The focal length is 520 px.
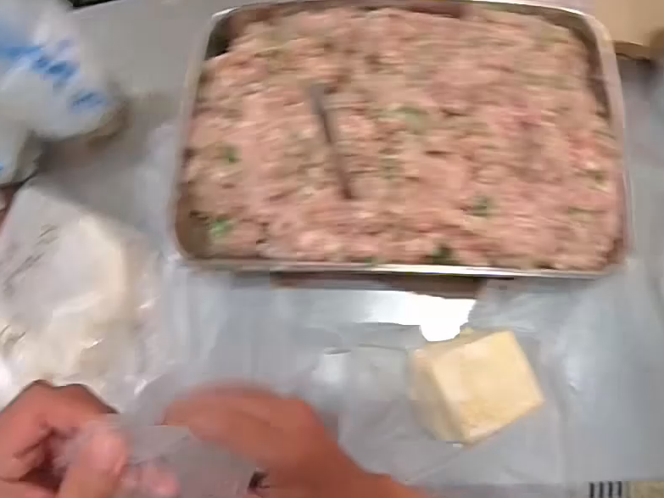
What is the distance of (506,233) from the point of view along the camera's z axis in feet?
1.511

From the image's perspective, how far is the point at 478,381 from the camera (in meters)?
0.442

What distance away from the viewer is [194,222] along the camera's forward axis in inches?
21.93

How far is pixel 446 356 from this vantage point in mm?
460

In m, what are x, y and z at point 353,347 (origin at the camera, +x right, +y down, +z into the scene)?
(0.022, 0.102, 0.534)

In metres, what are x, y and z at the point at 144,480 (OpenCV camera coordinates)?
(-0.087, 0.101, 0.207)

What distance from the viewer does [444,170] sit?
49.8 cm

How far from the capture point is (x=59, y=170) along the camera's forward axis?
0.759 m

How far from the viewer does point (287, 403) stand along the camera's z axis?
28.4cm

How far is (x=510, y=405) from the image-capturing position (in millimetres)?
433

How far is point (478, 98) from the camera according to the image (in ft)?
1.702
